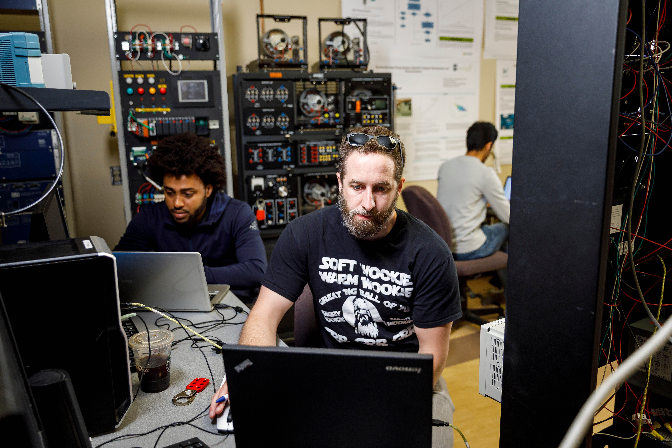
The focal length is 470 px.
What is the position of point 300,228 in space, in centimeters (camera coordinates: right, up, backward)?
(-11, -1, -150)

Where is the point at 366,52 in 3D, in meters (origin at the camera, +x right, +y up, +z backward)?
(0.21, 1.20, -3.26)

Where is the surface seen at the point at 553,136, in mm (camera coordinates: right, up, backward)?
(444, 179, -958)

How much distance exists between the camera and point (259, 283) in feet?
6.61

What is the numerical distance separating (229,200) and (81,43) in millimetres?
1752

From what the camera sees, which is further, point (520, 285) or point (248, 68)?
point (248, 68)

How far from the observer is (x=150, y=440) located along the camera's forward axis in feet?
3.26

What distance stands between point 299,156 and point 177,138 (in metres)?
1.04

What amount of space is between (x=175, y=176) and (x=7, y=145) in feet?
3.80

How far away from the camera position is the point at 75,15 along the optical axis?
118 inches

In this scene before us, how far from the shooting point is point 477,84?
4.21 metres

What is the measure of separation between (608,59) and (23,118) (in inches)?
109

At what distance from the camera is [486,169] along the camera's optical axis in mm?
3037

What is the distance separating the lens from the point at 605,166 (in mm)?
869

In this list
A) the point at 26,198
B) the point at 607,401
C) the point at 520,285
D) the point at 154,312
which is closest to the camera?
the point at 520,285

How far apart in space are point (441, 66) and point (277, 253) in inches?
123

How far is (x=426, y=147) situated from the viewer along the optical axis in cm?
407

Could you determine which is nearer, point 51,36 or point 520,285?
point 520,285

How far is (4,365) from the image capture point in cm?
49

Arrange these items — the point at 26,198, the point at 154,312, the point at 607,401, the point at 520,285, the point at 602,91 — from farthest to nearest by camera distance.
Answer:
the point at 26,198 > the point at 154,312 > the point at 607,401 > the point at 520,285 > the point at 602,91

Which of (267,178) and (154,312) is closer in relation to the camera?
(154,312)

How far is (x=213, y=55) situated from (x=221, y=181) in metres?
1.06

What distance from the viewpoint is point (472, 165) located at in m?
3.06
